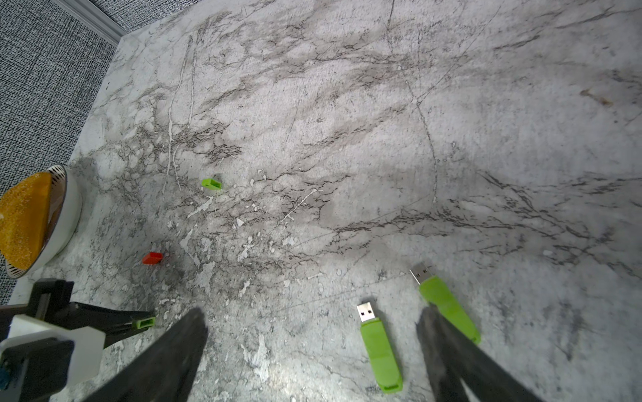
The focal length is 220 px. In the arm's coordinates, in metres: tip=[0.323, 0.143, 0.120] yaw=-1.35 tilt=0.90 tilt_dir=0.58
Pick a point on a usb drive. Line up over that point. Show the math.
Usb drive: at (389, 379)
Going straight down, the gripper lands at: (367, 304)
Offset right in the image ≈ 0.013 m
Offset up in the image ≈ -0.046 m
Image right, in the arm's axes = (cos(yaw), sin(yaw)) = (cos(-1.35), sin(-1.35)) = (0.219, -0.976)
Image up, in the arm's axes = (-sin(yaw), cos(yaw)) = (0.976, 0.219)
Move = offset right * image right + offset up * image up = 0.013 * (0.219, -0.976) + (-0.046) * (0.976, 0.219) = (-0.042, -0.023) m
New position = tip + move = (0.323, 0.143) + (-0.042, -0.023) = (0.281, 0.120) m
Distance to move = sqrt((-0.042)^2 + (-0.023)^2) = 0.048 m
Lined up before moving (within 0.02 m)? 0.048 >= 0.02, so no
